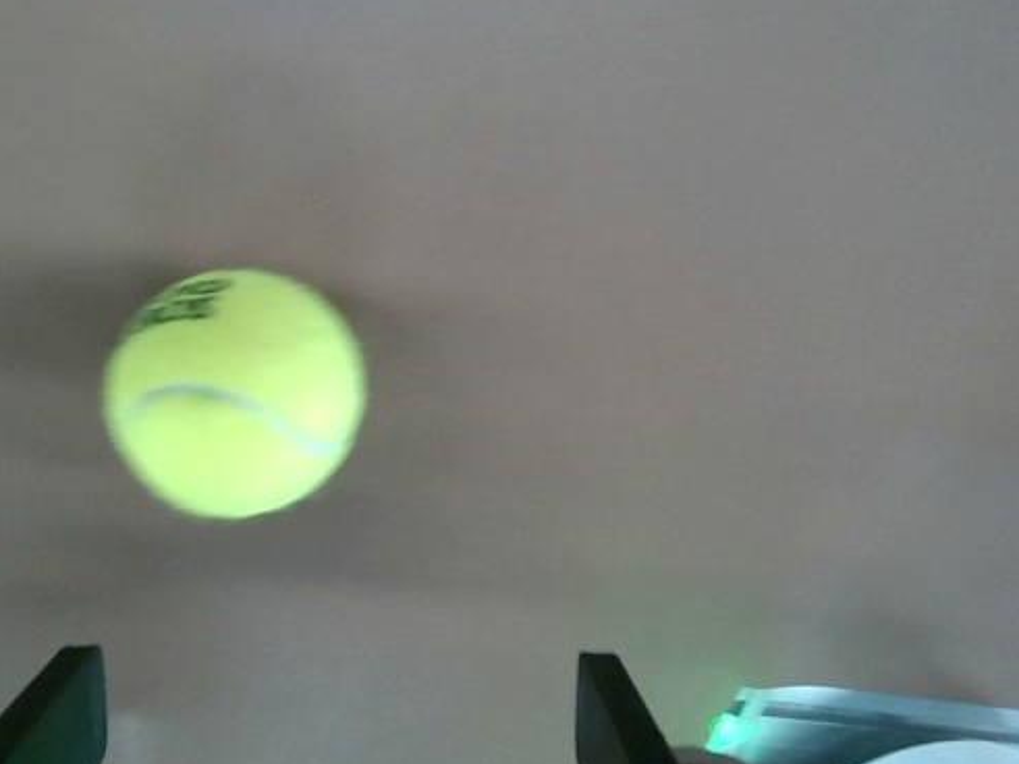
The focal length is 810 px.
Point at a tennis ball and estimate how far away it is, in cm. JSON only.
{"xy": [233, 397], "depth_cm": 19.2}
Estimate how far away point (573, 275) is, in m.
0.254
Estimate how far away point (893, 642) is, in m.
0.328
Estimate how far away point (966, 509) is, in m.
0.305
